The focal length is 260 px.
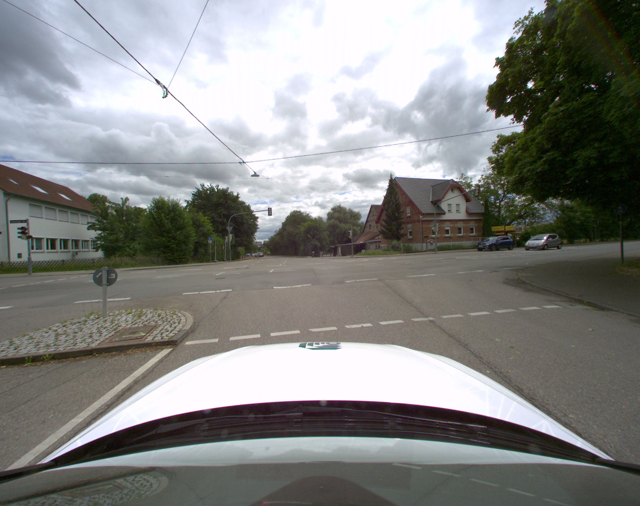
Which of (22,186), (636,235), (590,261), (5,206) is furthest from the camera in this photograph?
(636,235)

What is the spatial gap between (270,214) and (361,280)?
23.3m

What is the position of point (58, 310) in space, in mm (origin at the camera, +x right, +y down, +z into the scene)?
(-7117, 1546, 6892)

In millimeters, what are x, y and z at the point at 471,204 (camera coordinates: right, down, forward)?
(20839, -6547, 35329)

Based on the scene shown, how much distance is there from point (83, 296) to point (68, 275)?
1157 centimetres

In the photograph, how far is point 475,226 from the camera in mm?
35050

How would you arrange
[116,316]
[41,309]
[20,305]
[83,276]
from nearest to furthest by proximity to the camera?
1. [116,316]
2. [41,309]
3. [20,305]
4. [83,276]

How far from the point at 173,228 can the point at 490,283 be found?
94.4 feet

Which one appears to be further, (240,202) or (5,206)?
(240,202)

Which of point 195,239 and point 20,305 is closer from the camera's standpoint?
point 20,305

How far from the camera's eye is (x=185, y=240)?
27076 mm

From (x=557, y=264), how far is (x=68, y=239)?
4523 cm

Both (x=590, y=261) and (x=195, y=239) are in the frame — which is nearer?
(x=590, y=261)

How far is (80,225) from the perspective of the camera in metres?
32.5

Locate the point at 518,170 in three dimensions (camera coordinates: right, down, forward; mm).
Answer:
(7769, -3196, 10042)

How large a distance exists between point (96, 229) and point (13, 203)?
7478 millimetres

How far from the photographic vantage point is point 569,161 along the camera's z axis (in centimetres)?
841

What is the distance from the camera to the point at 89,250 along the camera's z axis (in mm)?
34301

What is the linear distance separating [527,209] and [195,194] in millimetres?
56937

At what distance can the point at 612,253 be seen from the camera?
1722 centimetres

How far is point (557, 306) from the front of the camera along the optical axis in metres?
5.92

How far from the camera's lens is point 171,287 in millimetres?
10103

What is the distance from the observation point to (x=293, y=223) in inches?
2803
